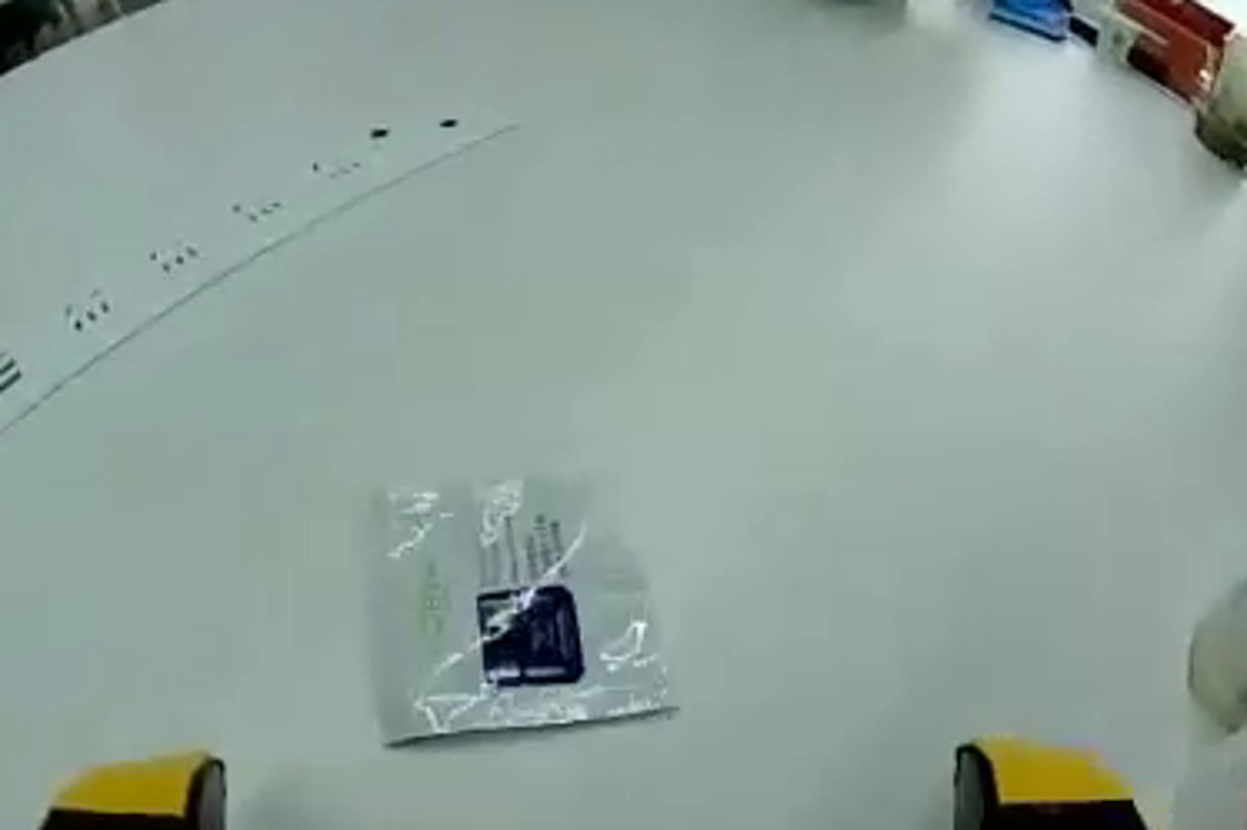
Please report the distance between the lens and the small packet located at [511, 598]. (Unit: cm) 15.8 cm
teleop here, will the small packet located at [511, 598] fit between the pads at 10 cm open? yes
